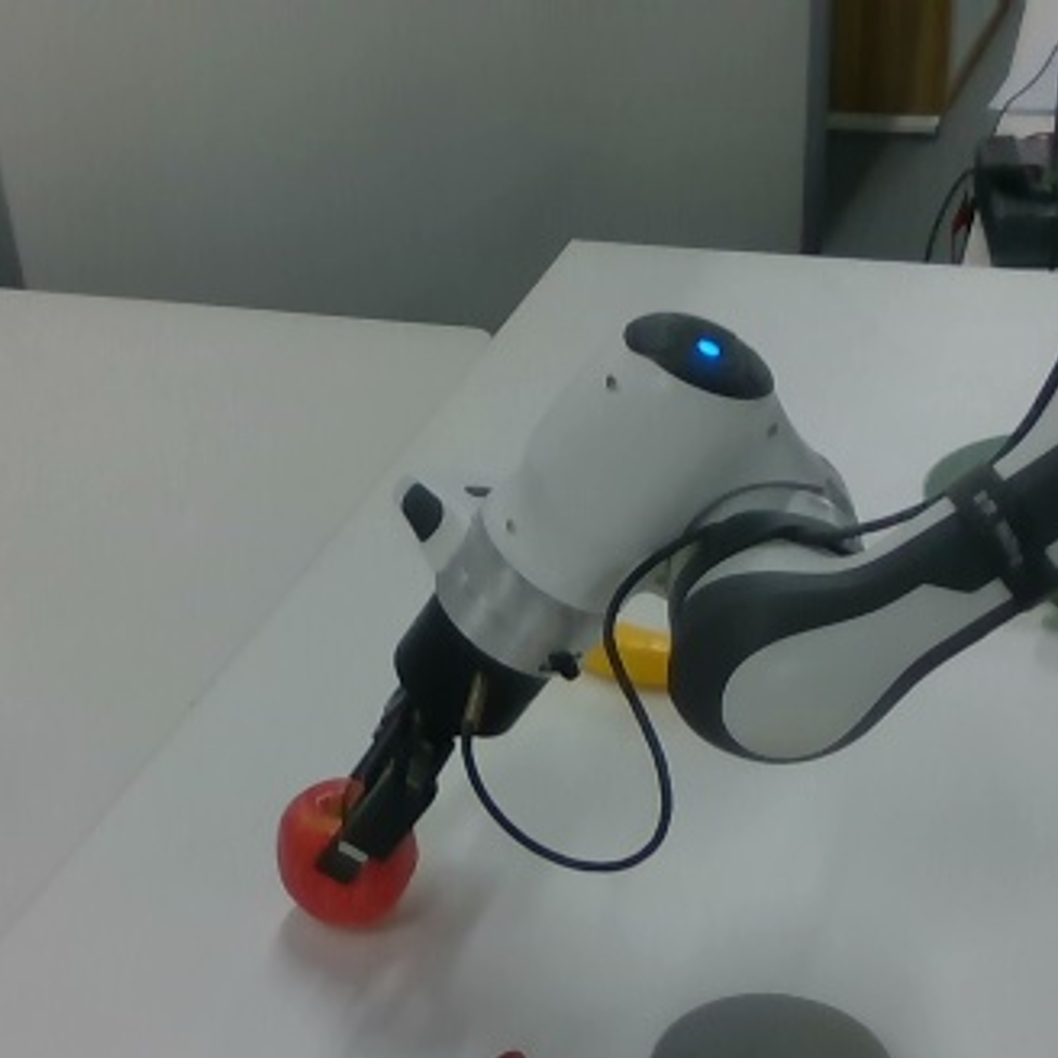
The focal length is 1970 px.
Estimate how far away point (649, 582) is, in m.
0.959
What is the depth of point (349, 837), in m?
1.010
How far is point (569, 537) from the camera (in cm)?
91.6
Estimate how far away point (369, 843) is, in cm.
101.5
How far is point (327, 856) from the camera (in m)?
1.053
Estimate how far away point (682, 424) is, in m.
0.874
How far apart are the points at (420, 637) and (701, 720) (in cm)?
16.7
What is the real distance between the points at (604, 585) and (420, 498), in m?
0.114
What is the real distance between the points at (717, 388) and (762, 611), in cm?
10.3
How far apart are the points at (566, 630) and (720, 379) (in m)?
0.144
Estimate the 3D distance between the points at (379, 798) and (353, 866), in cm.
6.9
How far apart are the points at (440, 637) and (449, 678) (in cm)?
2.1
